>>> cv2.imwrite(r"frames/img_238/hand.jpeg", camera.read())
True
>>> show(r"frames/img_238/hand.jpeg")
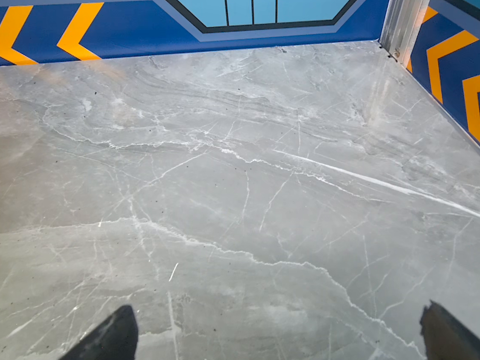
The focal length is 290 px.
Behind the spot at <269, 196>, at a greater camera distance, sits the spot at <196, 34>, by 19 cm.
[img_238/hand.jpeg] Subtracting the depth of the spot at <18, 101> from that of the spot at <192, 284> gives -15 cm.
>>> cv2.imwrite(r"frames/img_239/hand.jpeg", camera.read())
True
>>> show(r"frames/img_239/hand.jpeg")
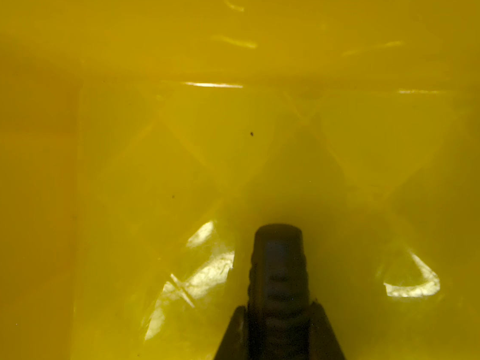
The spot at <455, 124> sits 8 cm from the camera.
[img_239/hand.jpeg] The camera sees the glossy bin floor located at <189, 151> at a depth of 10 cm.
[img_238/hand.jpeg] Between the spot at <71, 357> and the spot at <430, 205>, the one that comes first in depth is the spot at <71, 357>.
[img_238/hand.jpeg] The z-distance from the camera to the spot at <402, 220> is 20 cm.
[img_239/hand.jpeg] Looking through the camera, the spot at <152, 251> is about 11 cm away.
